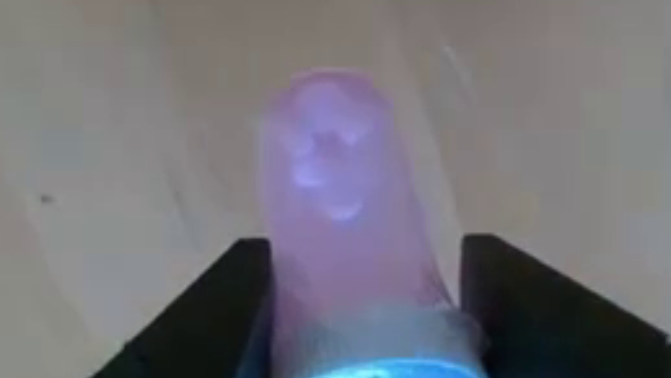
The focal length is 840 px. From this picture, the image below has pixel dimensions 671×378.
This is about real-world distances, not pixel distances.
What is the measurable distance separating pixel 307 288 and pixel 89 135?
0.340 ft

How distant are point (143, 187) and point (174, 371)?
12.9 cm

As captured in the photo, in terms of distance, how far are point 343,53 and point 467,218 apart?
0.05 meters

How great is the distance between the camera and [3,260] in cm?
20.6

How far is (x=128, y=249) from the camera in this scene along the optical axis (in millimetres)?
202

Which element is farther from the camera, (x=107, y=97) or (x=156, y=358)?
(x=107, y=97)

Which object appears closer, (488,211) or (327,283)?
(327,283)

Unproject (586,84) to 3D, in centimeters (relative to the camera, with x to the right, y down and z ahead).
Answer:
(5.2, -2.2, 17.4)

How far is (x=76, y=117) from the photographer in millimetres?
187

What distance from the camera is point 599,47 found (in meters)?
0.17

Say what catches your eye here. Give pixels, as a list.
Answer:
- pink medicine bottle (343, 203)

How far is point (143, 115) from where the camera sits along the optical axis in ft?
0.61

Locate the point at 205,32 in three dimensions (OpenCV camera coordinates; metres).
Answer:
(-0.028, -0.033, 0.175)

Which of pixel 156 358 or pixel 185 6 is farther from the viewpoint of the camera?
pixel 185 6

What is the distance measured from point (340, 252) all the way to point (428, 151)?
8.0 cm

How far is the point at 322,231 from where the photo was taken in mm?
111

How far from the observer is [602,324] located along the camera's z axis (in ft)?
0.26

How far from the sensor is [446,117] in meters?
0.18
